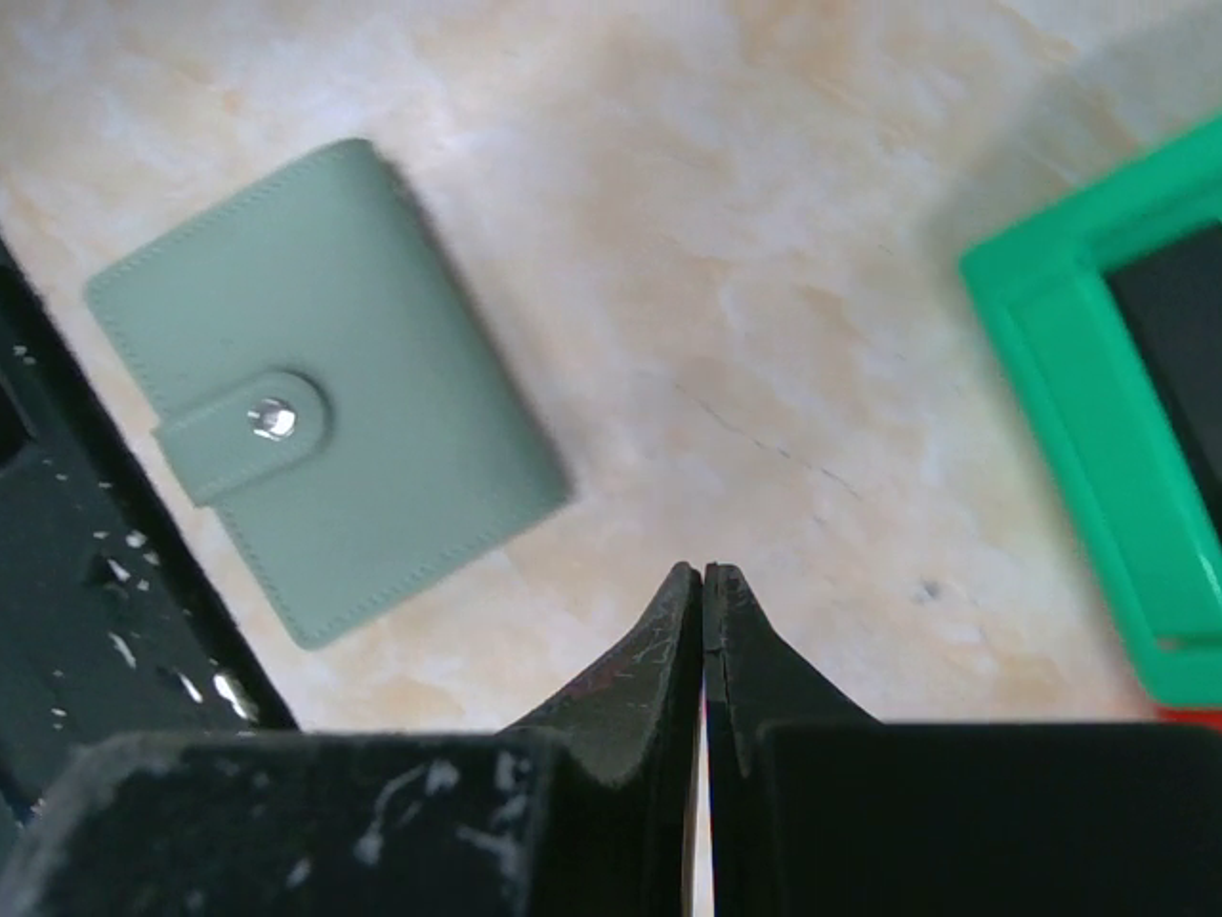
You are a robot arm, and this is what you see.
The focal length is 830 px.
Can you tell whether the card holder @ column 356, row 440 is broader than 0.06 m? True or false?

true

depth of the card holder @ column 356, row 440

0.211 m

